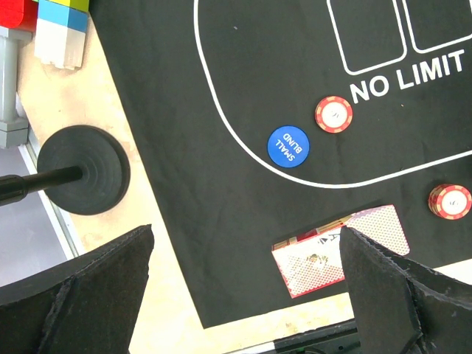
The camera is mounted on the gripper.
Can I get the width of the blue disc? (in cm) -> Approx. 4.9 cm.
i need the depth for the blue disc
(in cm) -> Approx. 37.1 cm.
